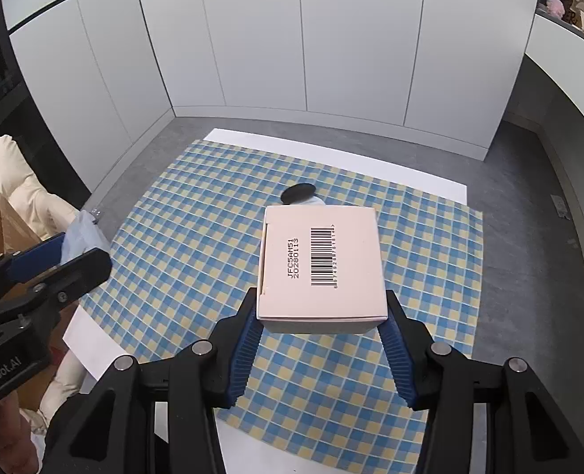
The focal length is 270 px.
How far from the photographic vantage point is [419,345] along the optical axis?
0.078 metres

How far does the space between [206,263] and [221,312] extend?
0.079 metres

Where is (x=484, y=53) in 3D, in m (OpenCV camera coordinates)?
(0.710, -0.693, 0.660)

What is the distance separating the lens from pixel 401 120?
1091mm

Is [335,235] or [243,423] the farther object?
[243,423]

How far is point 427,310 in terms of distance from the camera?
1.008 feet

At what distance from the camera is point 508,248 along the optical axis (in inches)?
32.00

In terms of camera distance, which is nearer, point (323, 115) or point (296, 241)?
point (296, 241)

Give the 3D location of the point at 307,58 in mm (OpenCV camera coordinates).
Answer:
(53, -764, 990)

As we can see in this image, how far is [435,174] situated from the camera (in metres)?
1.049

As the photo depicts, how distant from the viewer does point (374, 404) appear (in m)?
0.255

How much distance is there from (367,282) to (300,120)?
133.8 cm

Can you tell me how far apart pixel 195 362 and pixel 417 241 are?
0.359m

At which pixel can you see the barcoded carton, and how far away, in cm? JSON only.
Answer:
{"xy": [321, 267], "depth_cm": 10.5}

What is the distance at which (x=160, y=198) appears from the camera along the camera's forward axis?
46.8 cm

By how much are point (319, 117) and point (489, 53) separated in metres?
0.854

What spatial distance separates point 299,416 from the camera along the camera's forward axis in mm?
258
